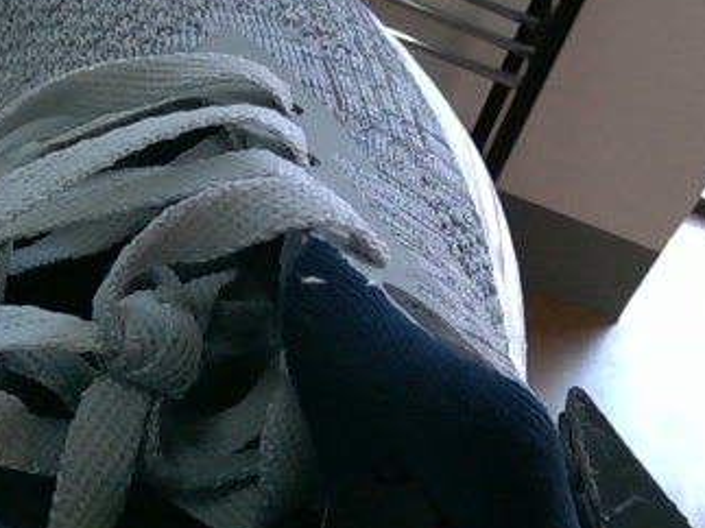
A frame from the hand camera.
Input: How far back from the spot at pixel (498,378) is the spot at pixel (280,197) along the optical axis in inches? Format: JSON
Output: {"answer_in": 0.9}
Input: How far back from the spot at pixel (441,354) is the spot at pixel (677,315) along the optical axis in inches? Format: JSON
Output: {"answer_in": 38.8}
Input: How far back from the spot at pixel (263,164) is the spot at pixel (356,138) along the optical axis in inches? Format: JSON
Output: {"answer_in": 1.1}
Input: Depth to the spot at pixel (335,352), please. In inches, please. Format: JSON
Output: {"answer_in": 2.9}
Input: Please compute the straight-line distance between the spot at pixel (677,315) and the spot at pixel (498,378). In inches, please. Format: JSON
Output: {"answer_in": 42.1}
